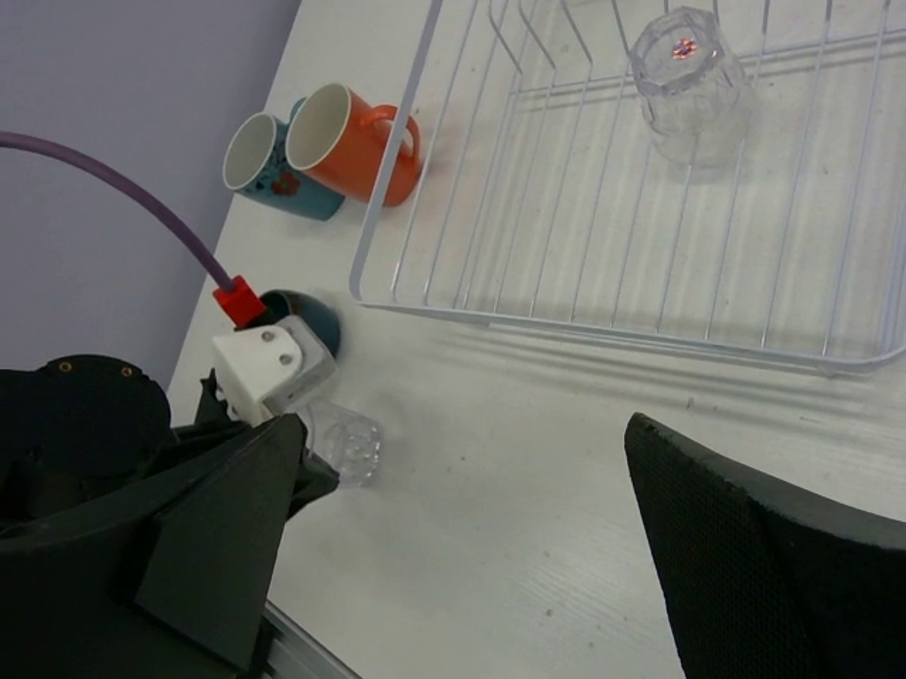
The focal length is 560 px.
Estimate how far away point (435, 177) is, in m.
0.517
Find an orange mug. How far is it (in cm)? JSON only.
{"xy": [347, 142], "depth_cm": 45.2}
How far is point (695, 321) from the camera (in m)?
0.345
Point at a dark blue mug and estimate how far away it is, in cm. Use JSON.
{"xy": [259, 173], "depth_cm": 50.9}
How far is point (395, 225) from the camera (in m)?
0.533
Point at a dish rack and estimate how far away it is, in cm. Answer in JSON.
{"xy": [545, 219], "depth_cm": 43.2}
